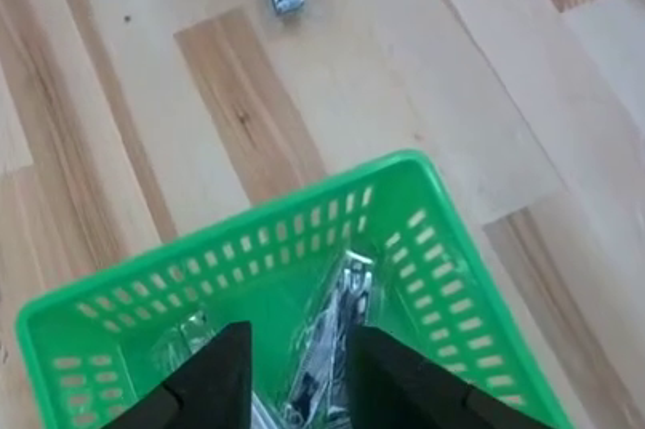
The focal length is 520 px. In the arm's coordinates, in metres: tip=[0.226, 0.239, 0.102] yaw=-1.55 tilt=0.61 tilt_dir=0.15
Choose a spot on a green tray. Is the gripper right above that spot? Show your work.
Green tray: at (84, 330)
Where the gripper would land: (300, 361)
Error right in the picture: about -0.083 m
Error up in the picture: about 0.010 m
Picture right, in the arm's axes = (cos(yaw), sin(yaw)) = (cos(-1.55), sin(-1.55)) = (0.021, -1.000)
Picture up, in the arm's axes = (-sin(yaw), cos(yaw)) = (1.000, 0.021)
Move = error right * picture right + error up * picture up = -0.083 * (0.021, -1.000) + 0.010 * (1.000, 0.021) = (0.008, 0.083) m
Target = tip + move = (0.226, 0.239) + (0.008, 0.083) = (0.234, 0.322) m
Distance to move = sqrt(0.008^2 + 0.083^2) = 0.083 m
Lined up (within 0.02 m)? 0.083 >= 0.02, so no
